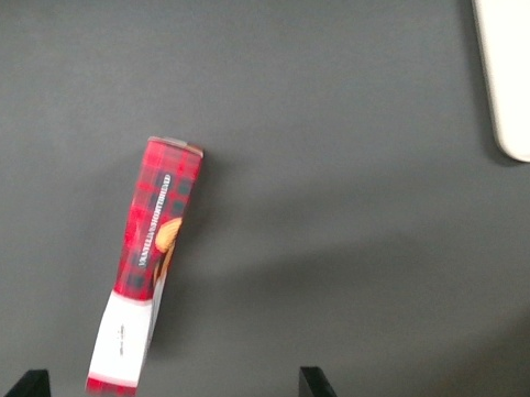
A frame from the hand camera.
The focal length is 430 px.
The forward offset of the red cookie box near (144, 263) from the gripper's fingertips along the gripper's axis is 15.6 cm.
In the left-right direction, the red cookie box near (144, 263) is displaced from the claw by 3.0 cm left.
